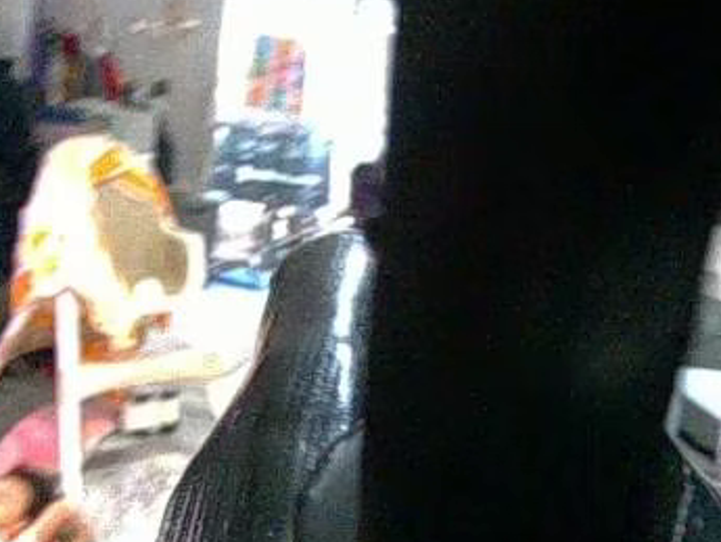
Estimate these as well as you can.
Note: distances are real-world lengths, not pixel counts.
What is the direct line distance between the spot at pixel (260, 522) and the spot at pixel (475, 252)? roughly 1.0 inches
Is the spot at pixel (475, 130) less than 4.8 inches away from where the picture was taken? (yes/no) yes
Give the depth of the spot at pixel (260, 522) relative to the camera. roughly 2.4 inches
